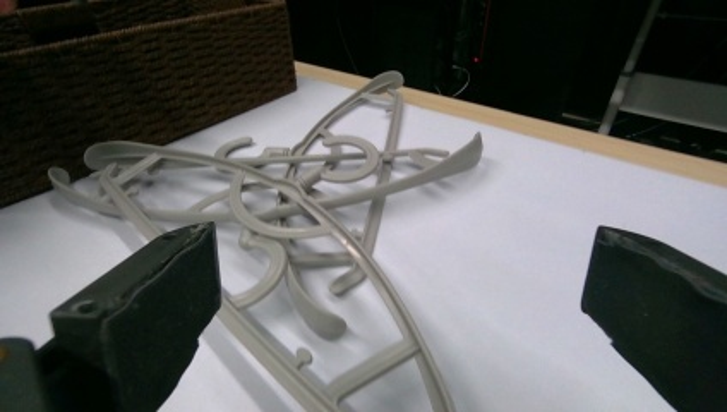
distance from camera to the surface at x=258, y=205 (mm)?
about 342mm
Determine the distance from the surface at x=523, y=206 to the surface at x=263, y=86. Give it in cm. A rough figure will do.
about 37cm
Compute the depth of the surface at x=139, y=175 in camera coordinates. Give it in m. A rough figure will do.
about 0.39m
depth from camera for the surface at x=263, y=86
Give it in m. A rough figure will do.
about 0.51m
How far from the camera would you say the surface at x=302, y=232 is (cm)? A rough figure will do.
about 28cm
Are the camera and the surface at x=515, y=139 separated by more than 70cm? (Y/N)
N
